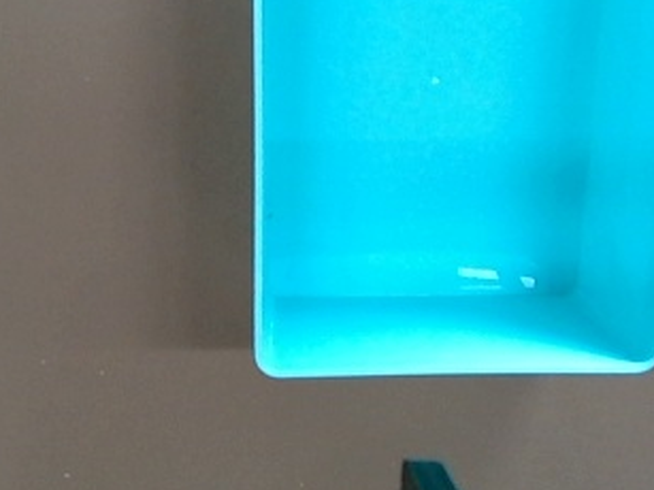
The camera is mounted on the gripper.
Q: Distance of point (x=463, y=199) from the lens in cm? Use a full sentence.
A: The distance between the lens and point (x=463, y=199) is 58.4 cm.
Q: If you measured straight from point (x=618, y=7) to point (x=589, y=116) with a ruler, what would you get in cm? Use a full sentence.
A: distance from point (x=618, y=7) to point (x=589, y=116) is roughly 7.4 cm
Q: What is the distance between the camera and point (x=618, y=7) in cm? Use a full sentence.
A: Point (x=618, y=7) has a depth from the camera of 53.9 cm.
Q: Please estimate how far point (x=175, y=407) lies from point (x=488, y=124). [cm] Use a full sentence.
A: Measured point to point, point (x=175, y=407) and point (x=488, y=124) are 30.1 cm apart.
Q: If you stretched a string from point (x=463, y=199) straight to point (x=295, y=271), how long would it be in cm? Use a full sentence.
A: The straight-line distance between point (x=463, y=199) and point (x=295, y=271) is 12.6 cm.
